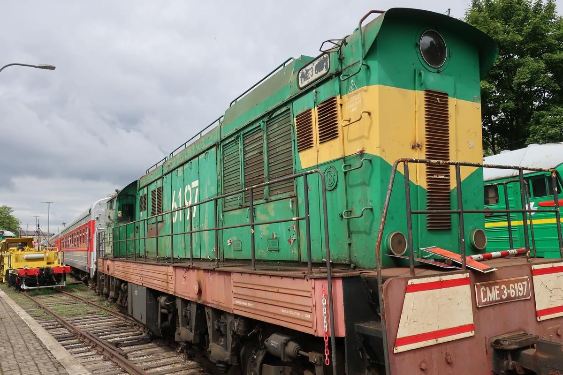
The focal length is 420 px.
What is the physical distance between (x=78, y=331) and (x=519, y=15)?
778 inches

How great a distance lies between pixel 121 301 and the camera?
10.8m

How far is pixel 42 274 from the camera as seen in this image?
55.3 ft

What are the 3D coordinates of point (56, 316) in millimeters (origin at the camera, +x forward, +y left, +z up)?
(11164, 6056, -3472)

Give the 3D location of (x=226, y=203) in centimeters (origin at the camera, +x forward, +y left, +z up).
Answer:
(634, 83, -24)

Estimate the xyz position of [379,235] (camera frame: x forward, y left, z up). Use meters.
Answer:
(2.96, -0.70, -0.34)

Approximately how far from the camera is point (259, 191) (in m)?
5.48

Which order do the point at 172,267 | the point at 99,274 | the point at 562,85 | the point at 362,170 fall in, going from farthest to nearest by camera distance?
the point at 562,85, the point at 99,274, the point at 172,267, the point at 362,170

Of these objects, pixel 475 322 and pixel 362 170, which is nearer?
pixel 475 322

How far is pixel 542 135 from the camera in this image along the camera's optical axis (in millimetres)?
15406

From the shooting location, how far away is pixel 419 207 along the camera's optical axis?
3.95 m

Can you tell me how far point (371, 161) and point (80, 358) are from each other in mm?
6419

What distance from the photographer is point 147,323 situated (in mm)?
7852

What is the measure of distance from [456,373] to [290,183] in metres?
2.59

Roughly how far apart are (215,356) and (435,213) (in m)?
3.36

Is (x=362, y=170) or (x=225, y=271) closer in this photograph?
(x=362, y=170)

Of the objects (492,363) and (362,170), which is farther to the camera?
(362,170)

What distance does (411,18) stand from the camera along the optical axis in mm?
4066

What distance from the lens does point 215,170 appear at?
6824mm

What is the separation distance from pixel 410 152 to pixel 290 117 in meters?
1.61

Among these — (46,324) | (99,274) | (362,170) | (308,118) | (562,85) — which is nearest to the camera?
(362,170)

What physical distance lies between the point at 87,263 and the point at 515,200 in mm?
15783

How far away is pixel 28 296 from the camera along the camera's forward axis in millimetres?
15773
